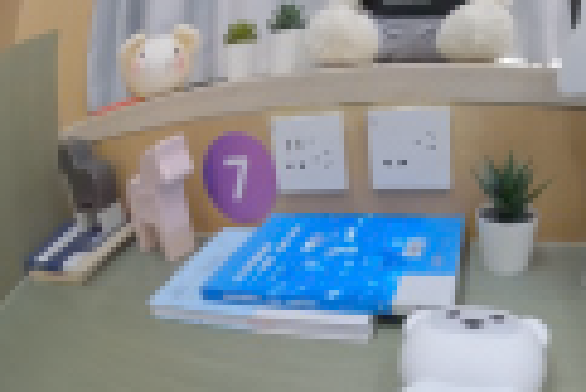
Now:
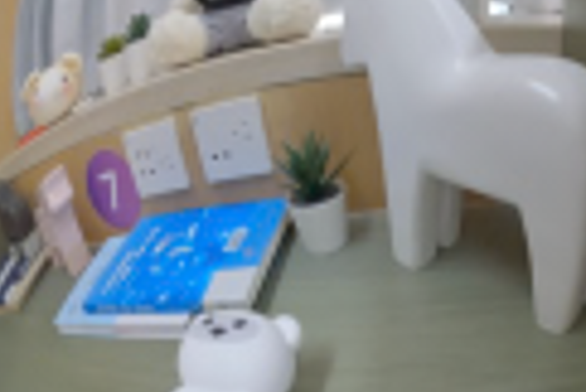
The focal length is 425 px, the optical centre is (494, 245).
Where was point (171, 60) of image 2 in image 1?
[335, 56]
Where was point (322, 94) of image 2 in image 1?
[518, 120]
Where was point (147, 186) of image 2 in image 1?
[291, 180]
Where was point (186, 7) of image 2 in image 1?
[353, 6]
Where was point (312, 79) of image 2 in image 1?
[510, 104]
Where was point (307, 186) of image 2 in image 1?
[504, 205]
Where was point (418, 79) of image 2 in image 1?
out of view
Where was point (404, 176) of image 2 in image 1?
out of view
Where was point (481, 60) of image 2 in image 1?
out of view
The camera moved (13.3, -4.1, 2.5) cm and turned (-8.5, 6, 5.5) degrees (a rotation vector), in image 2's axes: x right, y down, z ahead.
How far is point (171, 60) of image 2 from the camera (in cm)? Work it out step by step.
In image 1: (335, 56)
Lens distortion: too large to triangulate
Depth by eye ≈ 34.3 cm
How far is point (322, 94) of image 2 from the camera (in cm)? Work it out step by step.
In image 1: (518, 120)
Lens distortion: too large to triangulate
Depth by eye ≈ 36.6 cm
